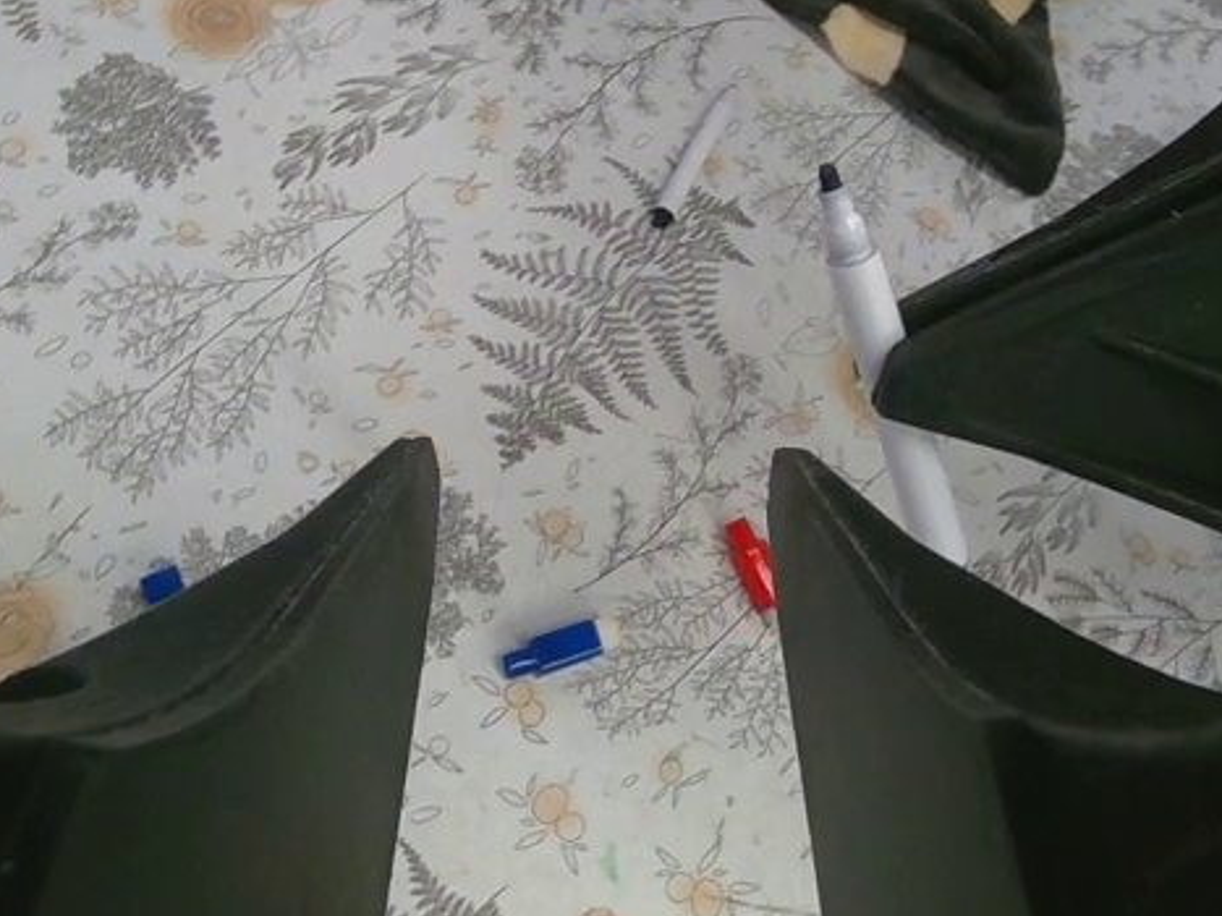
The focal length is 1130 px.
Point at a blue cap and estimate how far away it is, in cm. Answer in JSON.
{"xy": [569, 645], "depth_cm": 38.3}
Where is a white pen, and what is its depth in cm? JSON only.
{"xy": [854, 260], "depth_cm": 18.3}
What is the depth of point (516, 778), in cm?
37.2
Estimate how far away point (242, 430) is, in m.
0.397
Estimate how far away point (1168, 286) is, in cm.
17.9
